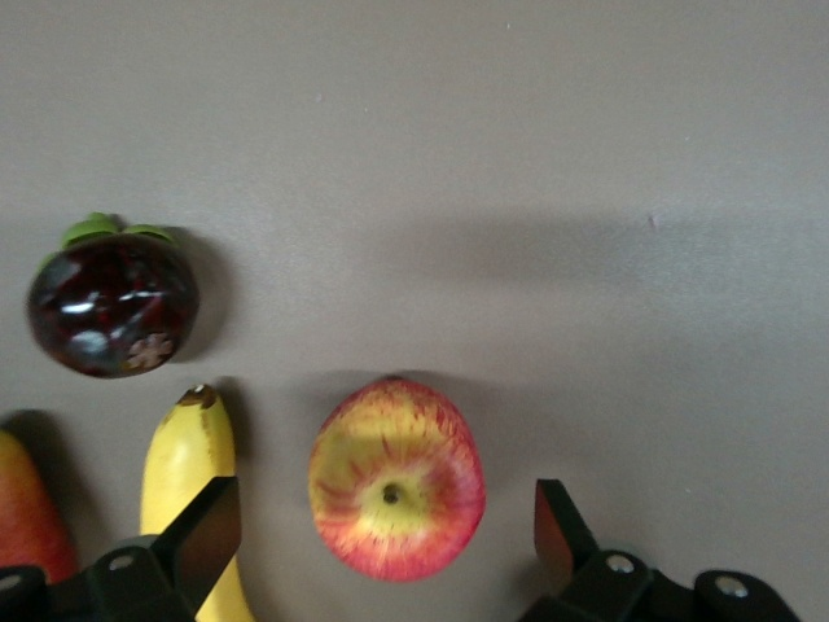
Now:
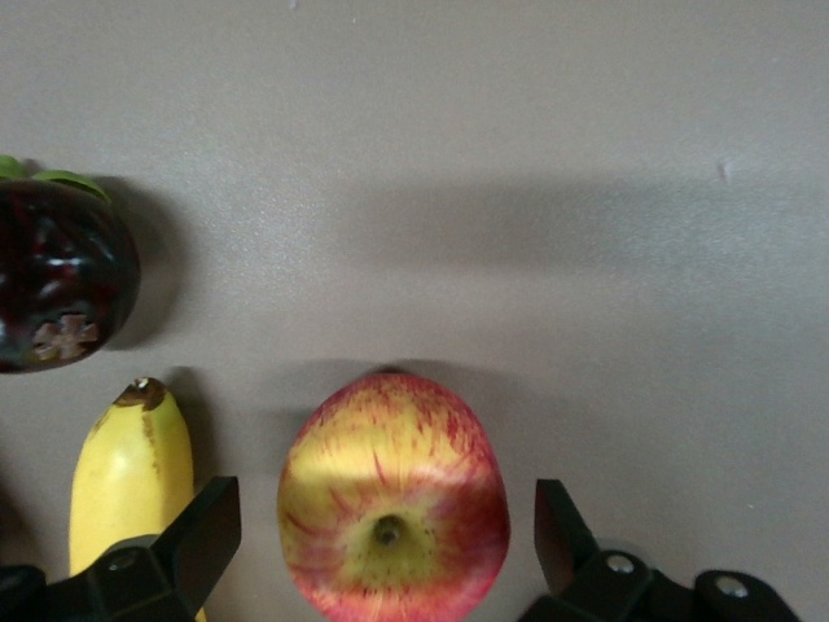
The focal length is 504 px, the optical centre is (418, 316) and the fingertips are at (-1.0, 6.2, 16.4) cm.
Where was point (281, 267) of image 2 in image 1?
[307, 297]
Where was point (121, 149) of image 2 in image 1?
[184, 206]
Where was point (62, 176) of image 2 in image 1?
[145, 229]
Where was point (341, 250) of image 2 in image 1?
[354, 283]
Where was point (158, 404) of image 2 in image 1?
[212, 404]
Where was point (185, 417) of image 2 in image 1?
[230, 416]
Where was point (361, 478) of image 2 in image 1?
[372, 452]
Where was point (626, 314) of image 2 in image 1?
[581, 333]
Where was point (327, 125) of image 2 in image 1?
[344, 187]
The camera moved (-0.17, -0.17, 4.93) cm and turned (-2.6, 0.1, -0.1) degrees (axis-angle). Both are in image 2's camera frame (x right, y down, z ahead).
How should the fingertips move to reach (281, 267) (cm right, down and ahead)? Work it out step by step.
In image 1: (307, 297)
Lens distortion: small
Without the rotation = (307, 297) rotated by (2.6, -0.1, 0.1) degrees = (306, 274)
Disparity in x = 306 - 281 = 25 px
Pixels from centre = 306 - 418 = -112 px
Depth = (focal length * move right - pixels from centre * move ahead) / disparity = (504 * (-0.17) - (-112) * 4.93) / 25 = (-85.68 - (-552.16)) / 25 = 466.48 / 25 = 18.7 cm
Right of the camera = (x - centre x) * depth / focal length = (281 - 418) * 18.7 / 504 = -5.1 cm
Down from the camera = (y - centre y) * depth / focal length = (267 - 316) * 18.7 / 504 = -1.8 cm
From the fingertips = (right, down, depth) - fingertips = (-5.1, -1.8, 18.7) - (-1.0, 6.2, 16.4) = (-4.1, -8.0, 2.3) cm
Between the fingers? no
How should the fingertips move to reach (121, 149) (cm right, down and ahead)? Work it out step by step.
In image 1: (184, 206)
Lens distortion: small
Without the rotation = (184, 206) rotated by (2.6, -0.1, 0.1) degrees = (181, 181)
Disparity in x = 181 - 121 = 60 px
Pixels from centre = 181 - 418 = -237 px
Depth = (focal length * move right - pixels from centre * move ahead) / disparity = (504 * (-0.17) - (-237) * 4.93) / 60 = (-85.68 - (-1168.41)) / 60 = 1082.73 / 60 = 18.0 cm
Right of the camera ≈ -10.8 cm
Down from the camera ≈ -6.0 cm
From the fingertips = (right, down, depth) - fingertips = (-10.8, -6.0, 18.0) - (-1.0, 6.2, 16.4) = (-9.8, -12.2, 1.6) cm
Between the fingers? no
